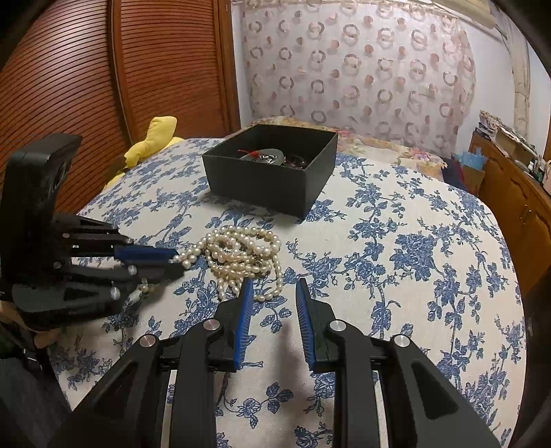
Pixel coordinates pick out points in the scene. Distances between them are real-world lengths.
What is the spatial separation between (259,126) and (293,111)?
77.79 inches

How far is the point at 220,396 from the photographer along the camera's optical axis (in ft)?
0.337

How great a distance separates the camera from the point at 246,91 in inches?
76.95

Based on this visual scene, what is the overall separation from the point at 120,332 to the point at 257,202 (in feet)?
0.633

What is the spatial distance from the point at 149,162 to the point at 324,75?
6.291 feet

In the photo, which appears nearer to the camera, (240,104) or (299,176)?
(299,176)

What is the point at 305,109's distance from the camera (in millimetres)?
1866

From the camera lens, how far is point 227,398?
0.335 feet

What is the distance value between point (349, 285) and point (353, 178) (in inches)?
6.72

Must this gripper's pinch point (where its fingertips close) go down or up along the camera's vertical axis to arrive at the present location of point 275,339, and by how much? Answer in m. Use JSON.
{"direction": "down", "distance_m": 0.036}

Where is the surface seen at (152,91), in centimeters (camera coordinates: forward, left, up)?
(70.3, 57.0, 65.5)

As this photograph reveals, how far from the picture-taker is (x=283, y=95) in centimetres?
184.9

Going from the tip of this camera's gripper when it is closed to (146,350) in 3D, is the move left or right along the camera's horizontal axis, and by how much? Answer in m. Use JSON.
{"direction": "left", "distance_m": 0.045}

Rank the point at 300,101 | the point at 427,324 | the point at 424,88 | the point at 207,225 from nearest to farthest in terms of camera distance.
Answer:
the point at 427,324, the point at 207,225, the point at 424,88, the point at 300,101

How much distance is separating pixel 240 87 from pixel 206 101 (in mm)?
1143

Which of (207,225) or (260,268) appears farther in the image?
(207,225)

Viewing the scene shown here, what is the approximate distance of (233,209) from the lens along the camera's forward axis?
0.778 feet

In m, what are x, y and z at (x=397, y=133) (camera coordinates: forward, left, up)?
(1.612, -1.175, 0.943)

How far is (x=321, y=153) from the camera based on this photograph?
204 millimetres

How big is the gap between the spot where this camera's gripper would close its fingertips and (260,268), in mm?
41

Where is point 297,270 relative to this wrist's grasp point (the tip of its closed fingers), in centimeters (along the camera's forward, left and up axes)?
(4.3, -1.7, 0.5)

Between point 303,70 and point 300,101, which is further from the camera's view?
point 300,101

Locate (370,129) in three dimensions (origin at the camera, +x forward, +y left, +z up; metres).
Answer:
(1.723, -0.920, 0.997)

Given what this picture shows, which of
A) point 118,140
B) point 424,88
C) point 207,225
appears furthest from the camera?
point 424,88

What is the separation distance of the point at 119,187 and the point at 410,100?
7.028 ft

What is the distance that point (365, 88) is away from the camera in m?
1.482

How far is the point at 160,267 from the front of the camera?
15.3 cm
